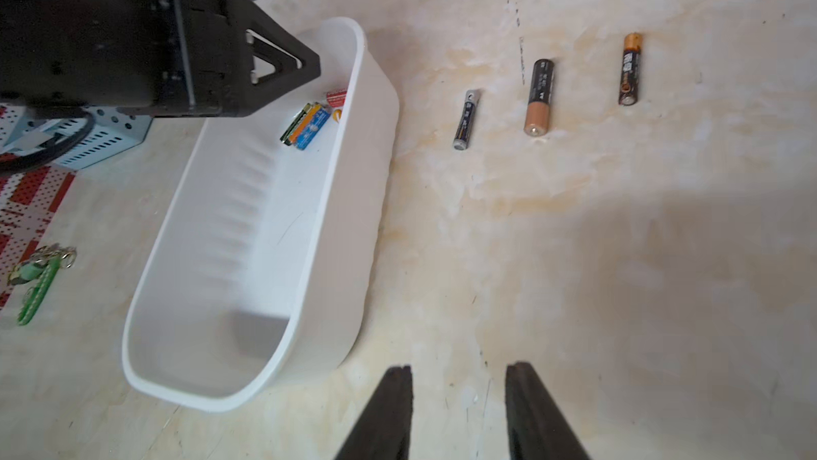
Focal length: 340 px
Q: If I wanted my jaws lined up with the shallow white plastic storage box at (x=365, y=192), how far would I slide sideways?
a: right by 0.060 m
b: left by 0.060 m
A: b: left by 0.060 m
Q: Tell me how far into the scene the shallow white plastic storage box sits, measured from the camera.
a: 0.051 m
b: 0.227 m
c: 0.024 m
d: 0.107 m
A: b: 0.227 m
